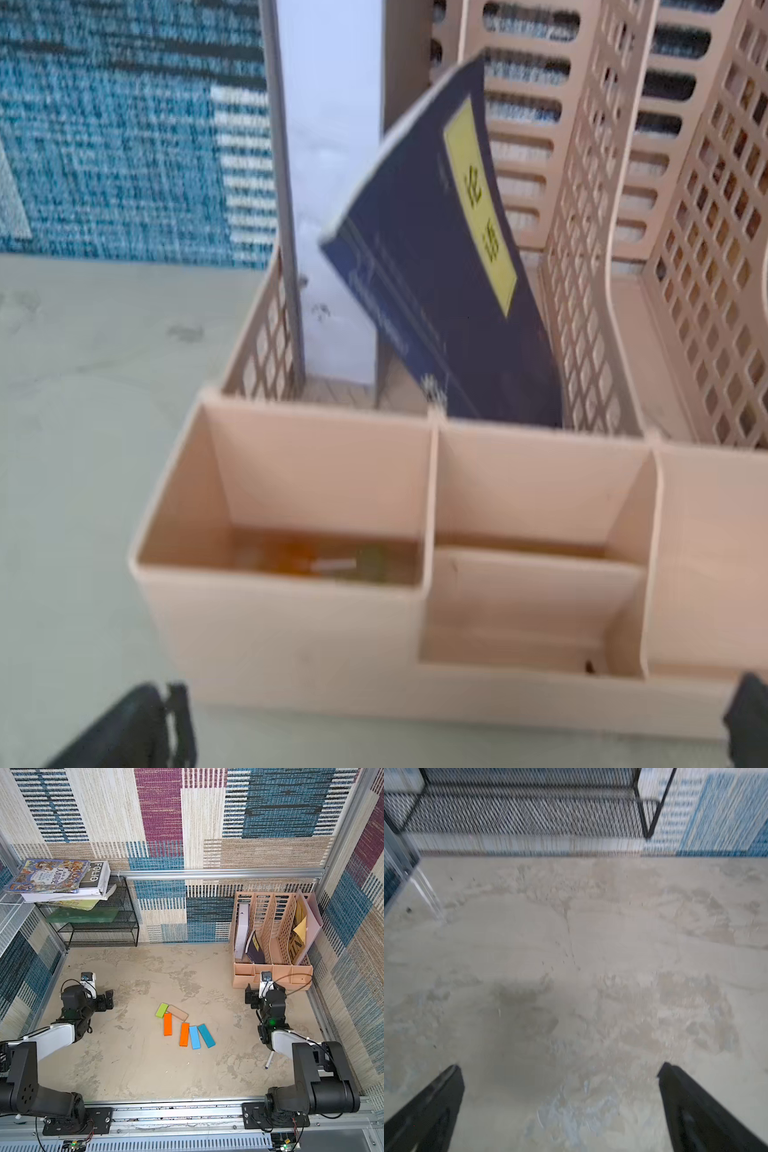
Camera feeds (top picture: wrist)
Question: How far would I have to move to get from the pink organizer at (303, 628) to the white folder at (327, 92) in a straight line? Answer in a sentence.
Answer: The Euclidean distance from the pink organizer at (303, 628) to the white folder at (327, 92) measures 19.5 centimetres.

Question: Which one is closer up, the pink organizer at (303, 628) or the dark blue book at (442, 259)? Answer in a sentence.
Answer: Looking at the pink organizer at (303, 628) and the dark blue book at (442, 259), the camera sits closer to the pink organizer.

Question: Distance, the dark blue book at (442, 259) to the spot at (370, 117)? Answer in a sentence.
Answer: The segment joining the dark blue book at (442, 259) and the spot at (370, 117) has a length of 6.9 centimetres.

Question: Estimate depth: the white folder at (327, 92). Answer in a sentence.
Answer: The z-distance from the camera to the white folder at (327, 92) is 25.4 centimetres.

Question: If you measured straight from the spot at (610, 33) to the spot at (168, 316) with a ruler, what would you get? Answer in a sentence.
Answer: The Euclidean distance from the spot at (610, 33) to the spot at (168, 316) measures 31.1 centimetres.

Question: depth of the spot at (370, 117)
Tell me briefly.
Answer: The spot at (370, 117) sits 25.6 centimetres from the camera.

